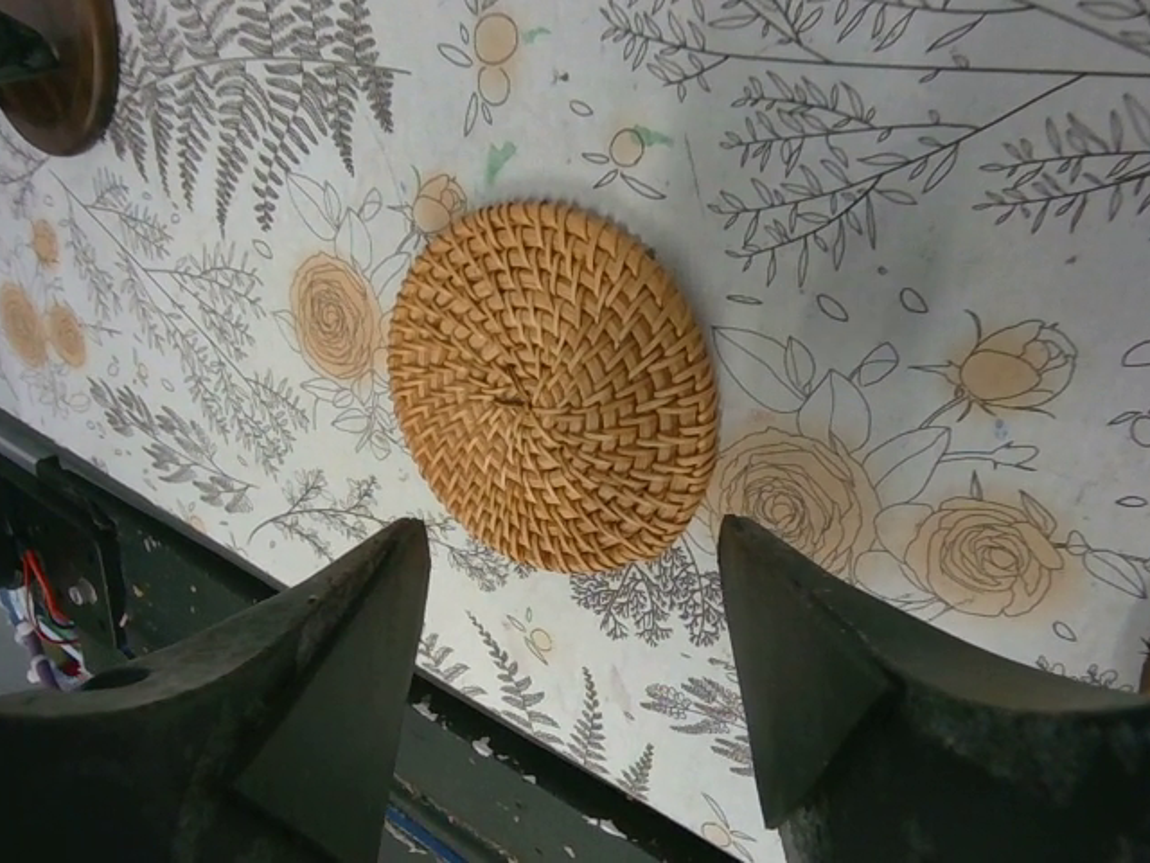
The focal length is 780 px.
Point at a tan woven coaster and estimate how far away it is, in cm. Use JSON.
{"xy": [550, 373], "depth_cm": 19.4}
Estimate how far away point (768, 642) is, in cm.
11.2
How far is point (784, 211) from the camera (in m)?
0.16
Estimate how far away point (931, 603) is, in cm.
16.5
